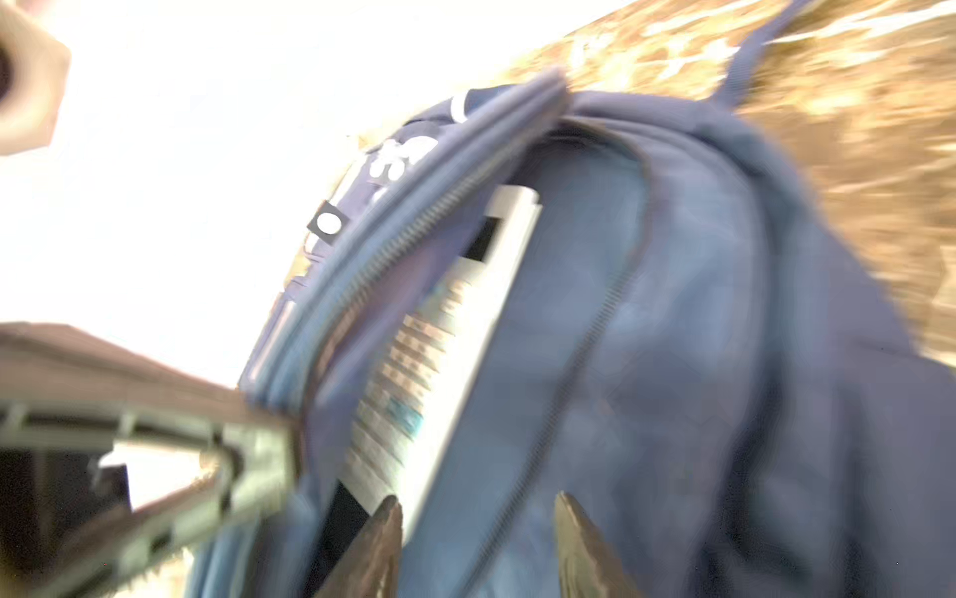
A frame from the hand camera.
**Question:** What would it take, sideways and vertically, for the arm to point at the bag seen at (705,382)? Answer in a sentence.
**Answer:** Aligning the claw with the bag in the gripper frame takes 7.8cm to the right and 1.4cm up.

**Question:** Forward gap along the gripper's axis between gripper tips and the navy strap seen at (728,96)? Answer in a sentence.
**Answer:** Ignoring sideways offset, the navy strap seen at (728,96) is ahead of the fingertips along the approach axis by 19.7cm.

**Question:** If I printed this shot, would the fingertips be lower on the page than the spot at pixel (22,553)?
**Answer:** No.

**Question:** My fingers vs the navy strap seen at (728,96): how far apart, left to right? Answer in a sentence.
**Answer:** The left/right displacement of the navy strap seen at (728,96) relative to the tool tip is 17.5cm to the right.

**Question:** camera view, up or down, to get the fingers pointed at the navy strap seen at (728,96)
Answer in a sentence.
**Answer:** In the camera picture, the vertical way to aim at the navy strap seen at (728,96) is up.

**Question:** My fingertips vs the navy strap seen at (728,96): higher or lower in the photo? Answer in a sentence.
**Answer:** The fingertips are lower in the photo.

